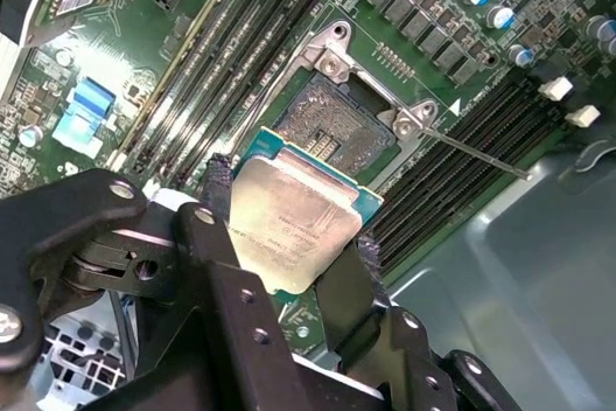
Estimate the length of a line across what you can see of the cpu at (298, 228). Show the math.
Real size ≈ 4.2 cm
Opposite edges: (231, 186), (339, 253)
Apparent size = √((339 − 231)² + (253 − 186)²) = 127 px
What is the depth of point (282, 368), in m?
0.074
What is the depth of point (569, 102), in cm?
19.8
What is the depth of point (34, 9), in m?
0.138
